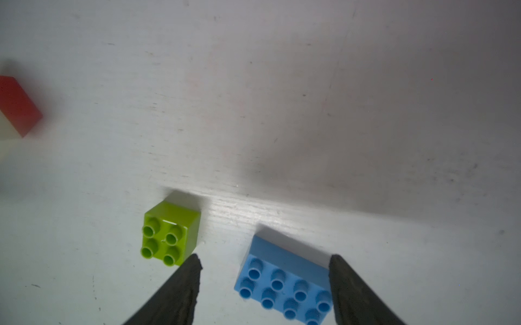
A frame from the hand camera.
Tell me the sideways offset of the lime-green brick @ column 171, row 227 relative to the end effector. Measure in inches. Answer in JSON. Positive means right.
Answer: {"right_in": -2.4}
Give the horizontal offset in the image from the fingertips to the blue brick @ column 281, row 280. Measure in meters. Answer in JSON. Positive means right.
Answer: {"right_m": 0.013}
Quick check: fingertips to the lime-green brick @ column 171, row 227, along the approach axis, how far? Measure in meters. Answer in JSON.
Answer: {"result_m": 0.028}
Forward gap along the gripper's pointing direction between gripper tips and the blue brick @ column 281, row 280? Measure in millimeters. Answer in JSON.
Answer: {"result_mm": 11}
